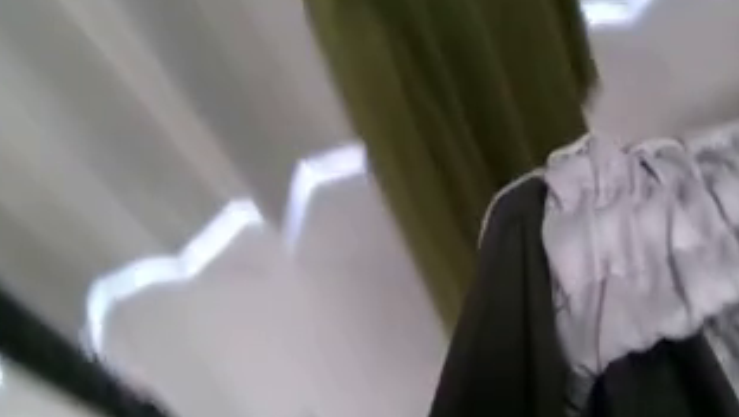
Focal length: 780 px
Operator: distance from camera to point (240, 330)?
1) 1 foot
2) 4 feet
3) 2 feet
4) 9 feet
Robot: 2
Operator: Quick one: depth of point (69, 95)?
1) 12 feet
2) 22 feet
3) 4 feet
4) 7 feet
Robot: 3
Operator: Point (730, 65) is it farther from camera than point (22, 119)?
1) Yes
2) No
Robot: 1
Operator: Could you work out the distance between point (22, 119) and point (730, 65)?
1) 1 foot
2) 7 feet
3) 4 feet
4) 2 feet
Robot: 3
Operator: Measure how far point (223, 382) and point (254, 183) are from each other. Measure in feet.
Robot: 1 foot
